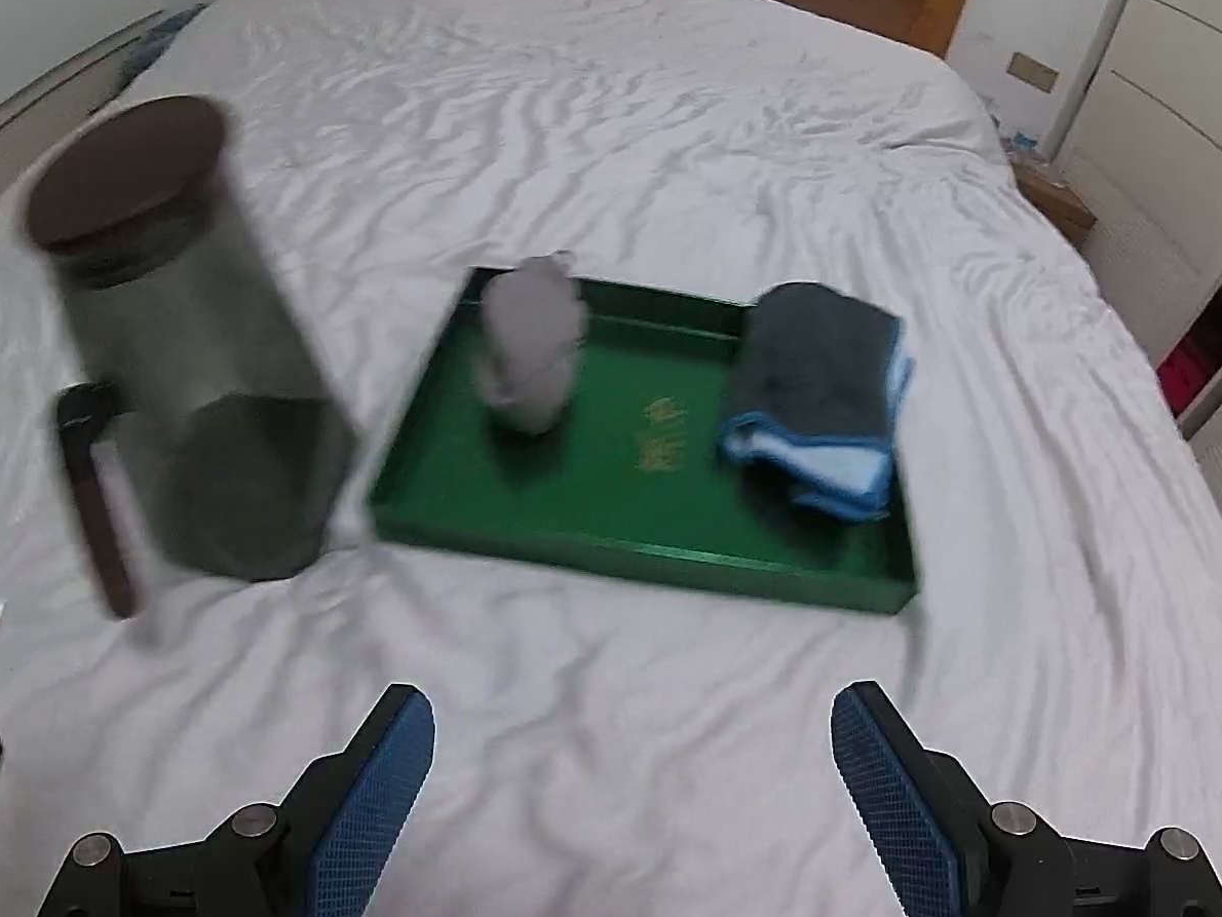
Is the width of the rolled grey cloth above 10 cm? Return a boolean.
False

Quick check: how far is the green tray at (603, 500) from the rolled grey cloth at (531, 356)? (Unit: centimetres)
8.3 cm.

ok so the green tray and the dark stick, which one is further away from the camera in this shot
The green tray.

